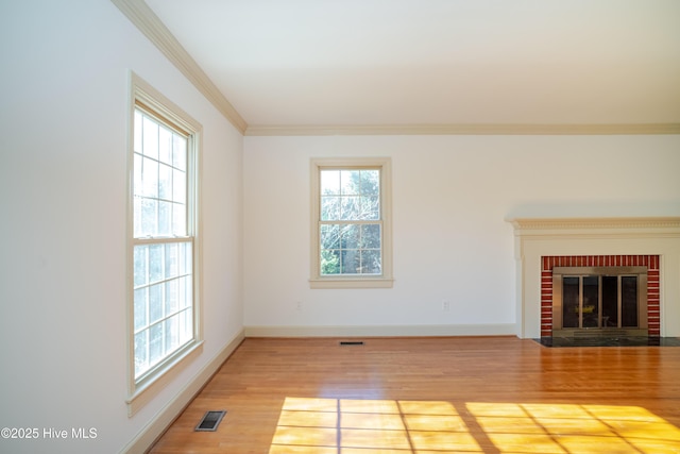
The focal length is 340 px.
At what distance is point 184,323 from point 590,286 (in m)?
4.75

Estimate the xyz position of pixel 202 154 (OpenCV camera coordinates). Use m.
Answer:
(-1.22, -0.64, 3.04)

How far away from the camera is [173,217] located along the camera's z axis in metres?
2.67

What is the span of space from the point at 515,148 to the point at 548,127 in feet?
1.51

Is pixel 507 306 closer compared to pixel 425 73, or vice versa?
pixel 425 73

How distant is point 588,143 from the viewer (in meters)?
4.45

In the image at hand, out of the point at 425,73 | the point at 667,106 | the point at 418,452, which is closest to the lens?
the point at 418,452

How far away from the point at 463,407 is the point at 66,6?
133 inches

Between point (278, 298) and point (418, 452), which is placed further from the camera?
point (278, 298)

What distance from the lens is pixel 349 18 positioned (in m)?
2.19

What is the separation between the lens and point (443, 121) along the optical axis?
4.25 metres

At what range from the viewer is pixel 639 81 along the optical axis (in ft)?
10.3

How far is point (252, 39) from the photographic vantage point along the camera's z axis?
7.96ft

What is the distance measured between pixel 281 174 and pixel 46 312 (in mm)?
3252

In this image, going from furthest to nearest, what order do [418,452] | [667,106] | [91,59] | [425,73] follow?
[667,106]
[425,73]
[418,452]
[91,59]

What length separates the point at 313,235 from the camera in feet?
14.6

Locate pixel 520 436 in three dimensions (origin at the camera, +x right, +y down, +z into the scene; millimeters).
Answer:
(1190, 1383, 2271)

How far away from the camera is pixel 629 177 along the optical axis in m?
4.46

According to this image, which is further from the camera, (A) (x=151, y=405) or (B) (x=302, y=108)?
(B) (x=302, y=108)

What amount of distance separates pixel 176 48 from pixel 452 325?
4.16m

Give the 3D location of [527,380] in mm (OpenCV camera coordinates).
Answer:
(1710, 1395, 3135)

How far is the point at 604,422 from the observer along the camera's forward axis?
7.96 ft

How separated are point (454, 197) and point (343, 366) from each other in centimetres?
250
